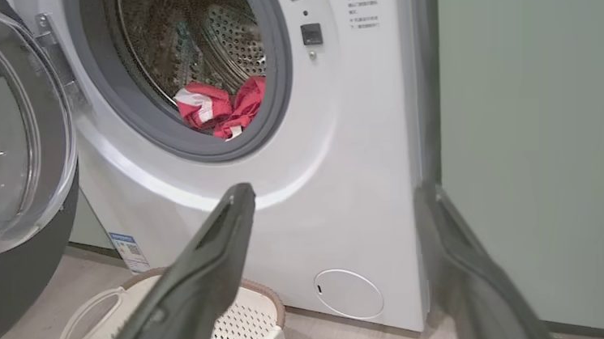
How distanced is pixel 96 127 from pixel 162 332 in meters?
0.712

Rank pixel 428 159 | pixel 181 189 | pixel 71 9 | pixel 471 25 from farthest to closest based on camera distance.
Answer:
pixel 181 189 > pixel 71 9 > pixel 428 159 > pixel 471 25

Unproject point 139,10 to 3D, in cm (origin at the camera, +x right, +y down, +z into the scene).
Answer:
(-26.2, -25.8, 65.5)

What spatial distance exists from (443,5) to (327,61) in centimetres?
14.0

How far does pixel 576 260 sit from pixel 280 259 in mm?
423

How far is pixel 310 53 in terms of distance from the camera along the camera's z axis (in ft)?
1.510

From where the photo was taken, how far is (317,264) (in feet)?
2.069

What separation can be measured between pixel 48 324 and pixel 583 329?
100.8cm

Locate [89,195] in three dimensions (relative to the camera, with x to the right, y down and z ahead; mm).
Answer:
(-406, 50, 792)

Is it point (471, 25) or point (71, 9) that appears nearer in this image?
point (471, 25)

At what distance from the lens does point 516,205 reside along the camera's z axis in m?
0.456

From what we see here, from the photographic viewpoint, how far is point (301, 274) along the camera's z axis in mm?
660

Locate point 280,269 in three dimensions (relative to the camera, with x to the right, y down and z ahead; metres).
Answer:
(-0.036, 0.170, 0.675)

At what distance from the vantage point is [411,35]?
0.396 metres

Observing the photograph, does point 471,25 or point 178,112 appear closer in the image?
point 471,25

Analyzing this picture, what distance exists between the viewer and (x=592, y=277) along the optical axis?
46.8 centimetres

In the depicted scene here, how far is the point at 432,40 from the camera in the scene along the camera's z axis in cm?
39.8

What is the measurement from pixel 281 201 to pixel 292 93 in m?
0.166

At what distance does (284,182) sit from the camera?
58.4 centimetres

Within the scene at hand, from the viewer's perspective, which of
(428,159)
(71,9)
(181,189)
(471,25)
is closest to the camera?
(471,25)

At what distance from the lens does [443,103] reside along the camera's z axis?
425 mm

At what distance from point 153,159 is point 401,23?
1.550 feet
